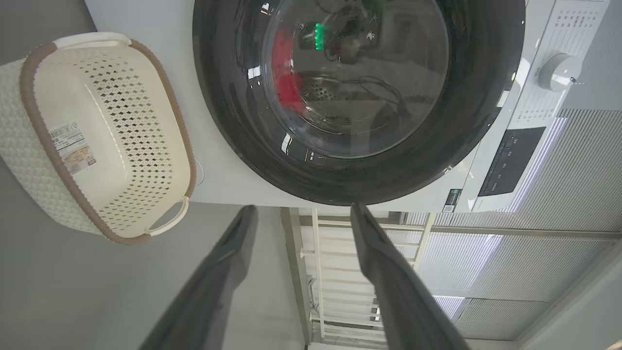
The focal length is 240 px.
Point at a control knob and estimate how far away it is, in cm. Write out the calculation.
Position in the image: (559, 72)
Edge pixels: (554, 91), (565, 53)
Apparent span = √((565 − 554)² + (91 − 53)²) = 40 px
True span ≈ 5.7 cm
Distance from the camera = focal length × true span / apparent span = 240 × 5.7 / 40 = 34.2 cm
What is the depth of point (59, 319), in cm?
37.7
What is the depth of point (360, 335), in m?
2.78
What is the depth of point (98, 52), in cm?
35.4
